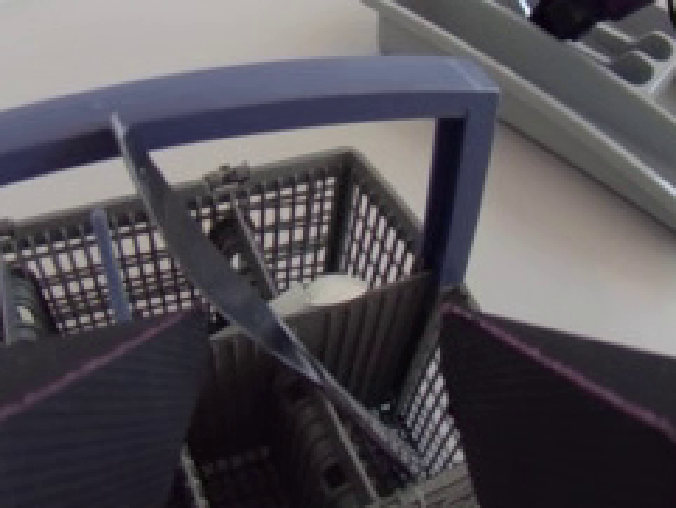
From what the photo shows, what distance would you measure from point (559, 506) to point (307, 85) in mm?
107

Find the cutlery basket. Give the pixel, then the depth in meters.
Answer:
(96, 141), 0.125 meters

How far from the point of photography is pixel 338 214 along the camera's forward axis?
29.4cm

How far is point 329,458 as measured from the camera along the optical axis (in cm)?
21.4

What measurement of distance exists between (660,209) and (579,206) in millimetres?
63

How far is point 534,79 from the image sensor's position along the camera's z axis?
0.52 meters

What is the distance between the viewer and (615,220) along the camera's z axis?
432 mm

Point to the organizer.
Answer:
(531, 91)

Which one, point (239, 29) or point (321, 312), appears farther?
point (239, 29)

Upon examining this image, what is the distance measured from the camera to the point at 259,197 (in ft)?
0.88

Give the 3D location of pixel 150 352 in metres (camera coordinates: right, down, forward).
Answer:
(-0.025, 0.014, 0.082)

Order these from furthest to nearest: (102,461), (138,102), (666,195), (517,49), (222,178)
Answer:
(517,49)
(666,195)
(222,178)
(138,102)
(102,461)

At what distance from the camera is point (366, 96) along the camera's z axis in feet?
0.48

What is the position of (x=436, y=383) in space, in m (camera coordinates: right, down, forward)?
(0.042, 0.056, 0.268)

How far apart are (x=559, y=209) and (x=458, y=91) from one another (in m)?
0.31

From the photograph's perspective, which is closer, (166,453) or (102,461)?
(102,461)

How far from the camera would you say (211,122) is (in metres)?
0.13

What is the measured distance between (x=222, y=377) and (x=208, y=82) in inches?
5.18

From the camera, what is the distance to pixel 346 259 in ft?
1.01
